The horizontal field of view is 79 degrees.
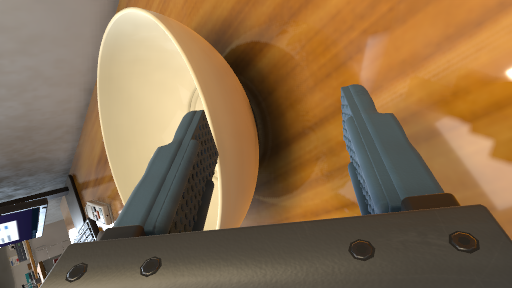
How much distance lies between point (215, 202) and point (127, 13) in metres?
0.213

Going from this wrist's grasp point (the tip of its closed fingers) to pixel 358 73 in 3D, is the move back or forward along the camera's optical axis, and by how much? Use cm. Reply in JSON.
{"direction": "forward", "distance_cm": 7.3}

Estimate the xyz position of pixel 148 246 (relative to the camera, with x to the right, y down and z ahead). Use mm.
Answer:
(-24, 23, 70)

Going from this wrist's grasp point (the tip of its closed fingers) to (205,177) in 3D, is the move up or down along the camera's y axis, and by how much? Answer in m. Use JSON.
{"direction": "down", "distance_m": 0.025}

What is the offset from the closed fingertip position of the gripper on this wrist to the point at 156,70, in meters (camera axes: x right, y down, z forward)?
(-0.127, -0.076, 0.211)

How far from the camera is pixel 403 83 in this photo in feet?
0.671

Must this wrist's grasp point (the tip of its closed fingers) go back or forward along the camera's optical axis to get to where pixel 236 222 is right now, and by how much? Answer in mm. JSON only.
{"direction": "forward", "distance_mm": 92}

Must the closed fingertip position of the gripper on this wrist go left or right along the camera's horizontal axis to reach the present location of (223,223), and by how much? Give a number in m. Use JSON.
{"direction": "left", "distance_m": 0.033}

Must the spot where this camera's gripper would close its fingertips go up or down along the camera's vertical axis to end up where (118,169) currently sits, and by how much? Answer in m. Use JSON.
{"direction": "down", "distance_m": 0.043}

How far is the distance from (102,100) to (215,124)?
0.234 metres

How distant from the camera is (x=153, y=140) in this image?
1.337ft

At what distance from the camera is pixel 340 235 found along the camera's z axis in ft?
0.203

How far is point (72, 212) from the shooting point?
1.211 metres

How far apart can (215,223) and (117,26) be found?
0.223 meters

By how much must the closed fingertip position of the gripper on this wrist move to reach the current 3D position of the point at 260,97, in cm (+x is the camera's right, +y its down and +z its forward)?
(-0.5, -3.6, 15.5)

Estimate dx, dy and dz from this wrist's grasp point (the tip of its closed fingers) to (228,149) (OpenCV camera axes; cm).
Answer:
(-2.8, 1.4, 6.0)

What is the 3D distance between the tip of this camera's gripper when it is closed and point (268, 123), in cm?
15.5

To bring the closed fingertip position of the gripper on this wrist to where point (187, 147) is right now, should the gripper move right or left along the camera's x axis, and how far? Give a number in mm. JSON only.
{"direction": "left", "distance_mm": 37}

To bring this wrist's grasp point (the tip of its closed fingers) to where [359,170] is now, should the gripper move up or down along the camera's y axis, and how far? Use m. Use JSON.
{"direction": "down", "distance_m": 0.020}

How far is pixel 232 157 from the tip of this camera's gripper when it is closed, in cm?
7.1
